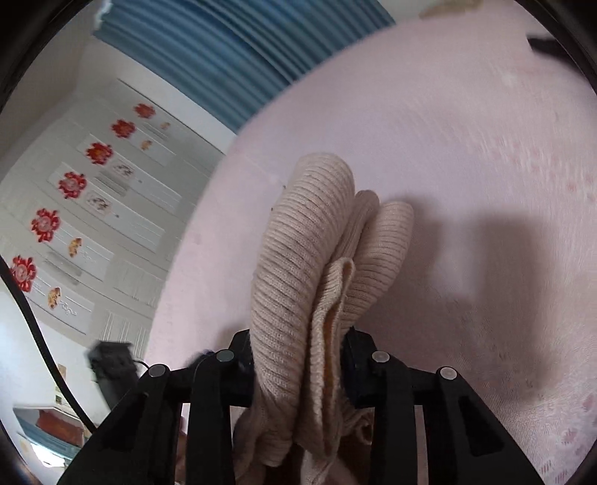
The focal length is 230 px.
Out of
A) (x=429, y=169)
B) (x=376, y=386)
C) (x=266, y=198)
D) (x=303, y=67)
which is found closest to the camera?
(x=376, y=386)

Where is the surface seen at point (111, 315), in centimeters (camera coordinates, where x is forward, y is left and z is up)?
(115.1, 134.0, -42.9)

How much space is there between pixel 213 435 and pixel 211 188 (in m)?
1.151

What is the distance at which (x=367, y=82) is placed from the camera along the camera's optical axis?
487mm

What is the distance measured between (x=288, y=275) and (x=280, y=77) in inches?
87.13

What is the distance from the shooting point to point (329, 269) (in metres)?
0.084

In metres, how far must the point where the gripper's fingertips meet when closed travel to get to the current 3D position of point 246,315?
0.235

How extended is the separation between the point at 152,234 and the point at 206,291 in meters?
1.493

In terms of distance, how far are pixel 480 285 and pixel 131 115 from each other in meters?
2.757

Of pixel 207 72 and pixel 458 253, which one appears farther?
pixel 207 72

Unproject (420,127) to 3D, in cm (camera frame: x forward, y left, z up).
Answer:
(27.8, -17.9, 19.3)

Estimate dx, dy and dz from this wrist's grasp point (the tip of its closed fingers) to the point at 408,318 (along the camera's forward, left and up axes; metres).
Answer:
(0.052, -0.091, -0.019)

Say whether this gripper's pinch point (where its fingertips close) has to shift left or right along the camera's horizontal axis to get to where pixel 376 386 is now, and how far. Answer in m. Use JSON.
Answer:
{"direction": "right", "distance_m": 0.023}

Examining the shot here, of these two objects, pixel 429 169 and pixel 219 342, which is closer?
pixel 429 169

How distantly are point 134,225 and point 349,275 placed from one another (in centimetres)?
194.7

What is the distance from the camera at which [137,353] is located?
1212mm

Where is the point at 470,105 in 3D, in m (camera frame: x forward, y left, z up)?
(0.222, -0.254, 0.226)

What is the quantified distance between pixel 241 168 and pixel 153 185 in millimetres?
1412

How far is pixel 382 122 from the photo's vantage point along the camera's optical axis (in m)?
0.347

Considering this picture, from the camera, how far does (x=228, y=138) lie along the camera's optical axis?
7.453 ft

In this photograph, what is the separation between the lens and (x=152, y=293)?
1.462m

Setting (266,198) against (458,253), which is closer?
(458,253)

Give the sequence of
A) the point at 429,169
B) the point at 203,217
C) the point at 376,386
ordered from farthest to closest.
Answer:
the point at 203,217
the point at 429,169
the point at 376,386

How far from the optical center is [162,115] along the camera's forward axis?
1849 millimetres

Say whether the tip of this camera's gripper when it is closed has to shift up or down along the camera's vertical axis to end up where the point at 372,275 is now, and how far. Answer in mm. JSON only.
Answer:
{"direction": "up", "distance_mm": 27}

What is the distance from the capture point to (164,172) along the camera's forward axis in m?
1.774

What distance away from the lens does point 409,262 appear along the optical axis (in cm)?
20.6
